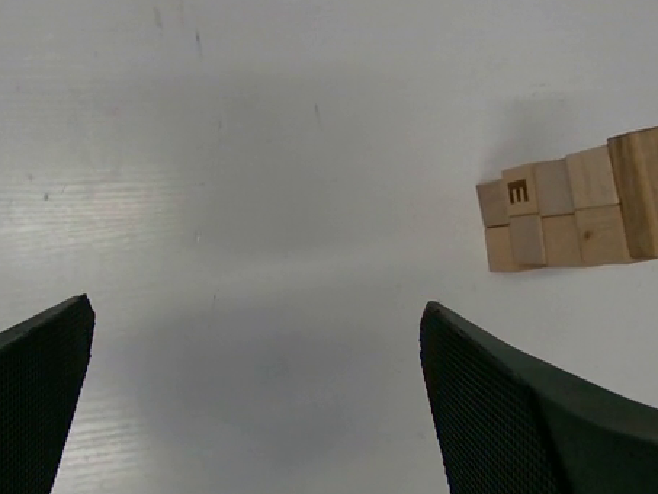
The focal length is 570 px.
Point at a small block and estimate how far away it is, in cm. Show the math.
Location: (589, 167)
Edges: (588, 150), (597, 206)
Span in pixels = √((597 - 588)² + (206 - 150)²) = 57 px
Actual span ≈ 2.9 cm
Depth = focal length × actual span / span in pixels = 570 × 2.9 / 57 = 29.0 cm
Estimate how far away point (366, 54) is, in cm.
37.7
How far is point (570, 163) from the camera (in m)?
0.300
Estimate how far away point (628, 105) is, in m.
0.419
